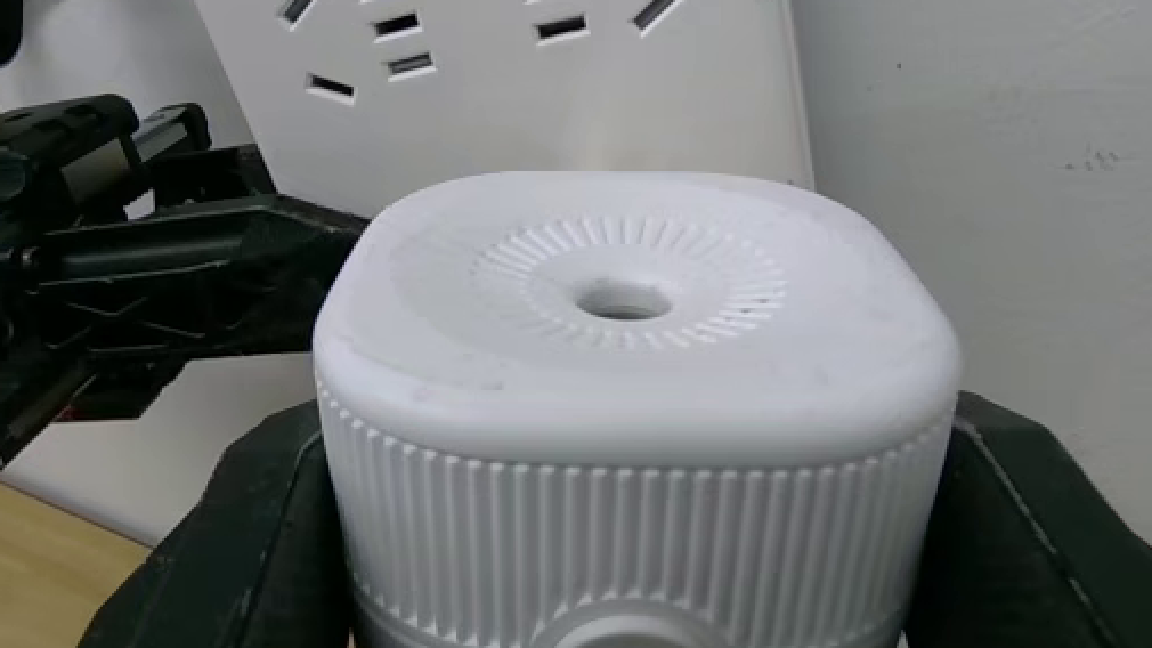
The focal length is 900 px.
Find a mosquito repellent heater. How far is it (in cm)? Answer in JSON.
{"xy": [633, 455], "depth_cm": 6.4}
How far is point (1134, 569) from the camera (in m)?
0.063
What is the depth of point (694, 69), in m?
0.132
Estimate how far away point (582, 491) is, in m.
0.065
